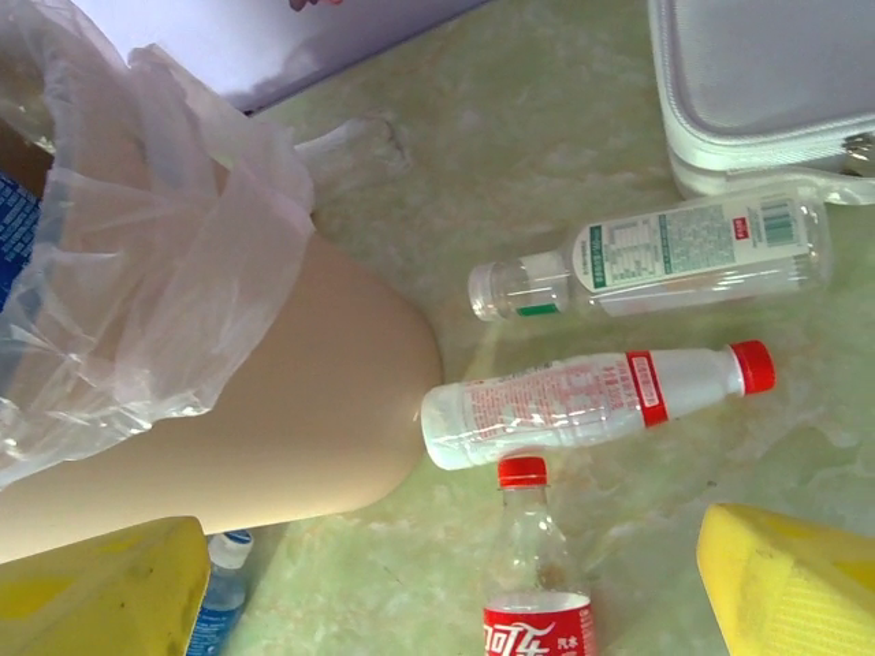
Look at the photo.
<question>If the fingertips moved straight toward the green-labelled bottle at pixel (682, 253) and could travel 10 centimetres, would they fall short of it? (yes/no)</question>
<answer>Yes.</answer>
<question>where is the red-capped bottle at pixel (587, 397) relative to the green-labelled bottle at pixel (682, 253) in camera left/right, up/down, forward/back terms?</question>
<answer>Left by 4.9 centimetres, then down by 8.0 centimetres, then forward by 1.5 centimetres.</answer>
